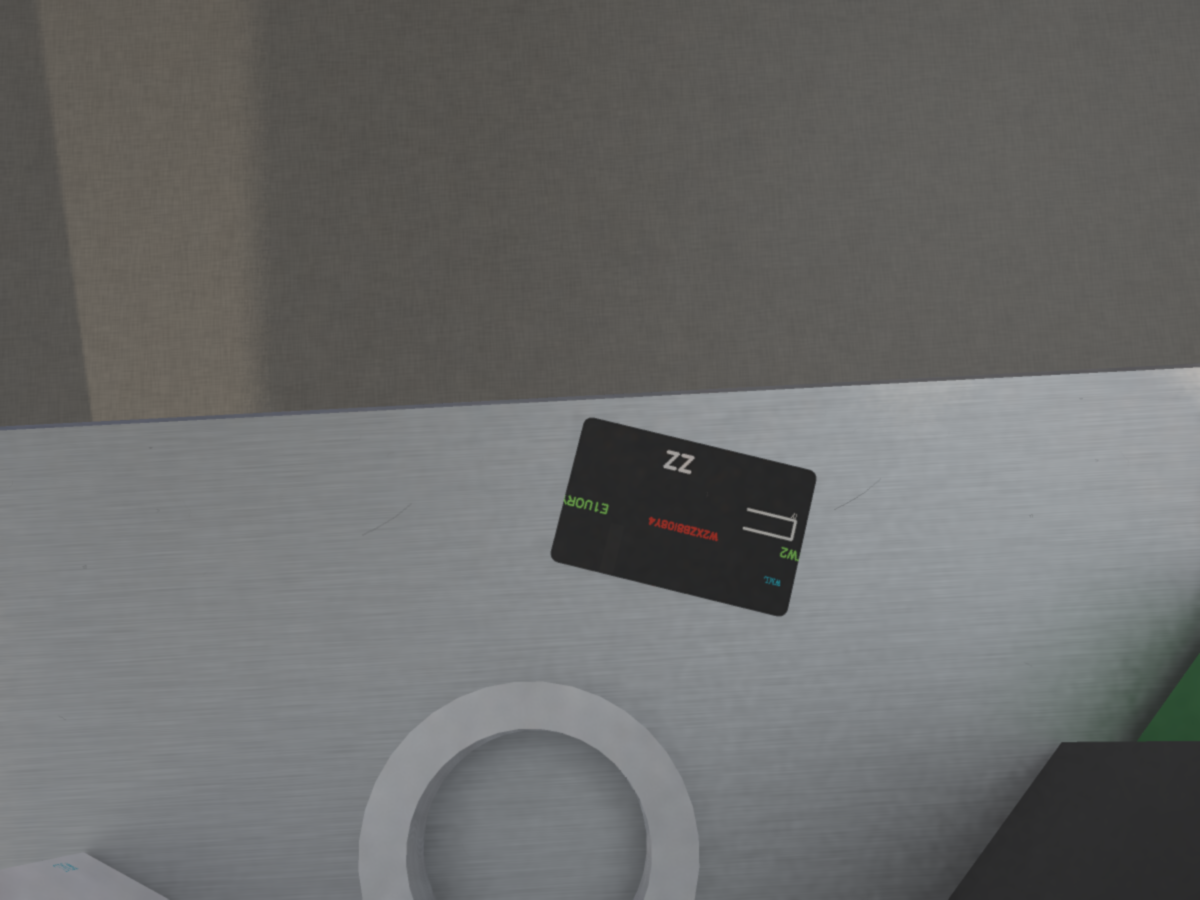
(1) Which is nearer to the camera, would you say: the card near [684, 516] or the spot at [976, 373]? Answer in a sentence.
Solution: That's the card near [684, 516].
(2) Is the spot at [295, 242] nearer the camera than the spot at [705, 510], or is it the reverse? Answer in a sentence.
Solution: The spot at [705, 510] is nearer the lens.
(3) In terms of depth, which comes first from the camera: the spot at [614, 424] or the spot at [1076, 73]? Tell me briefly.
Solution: the spot at [614, 424]
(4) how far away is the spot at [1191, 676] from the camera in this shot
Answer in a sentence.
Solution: The depth is 49.1 cm.
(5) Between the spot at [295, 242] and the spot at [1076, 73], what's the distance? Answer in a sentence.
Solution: I'd say 82.9 cm.
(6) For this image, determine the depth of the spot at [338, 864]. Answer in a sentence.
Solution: Its depth is about 49.6 cm.
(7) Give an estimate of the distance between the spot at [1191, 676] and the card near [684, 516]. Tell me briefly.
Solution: ~17.9 cm
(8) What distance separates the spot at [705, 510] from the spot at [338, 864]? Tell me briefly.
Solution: ~17.5 cm
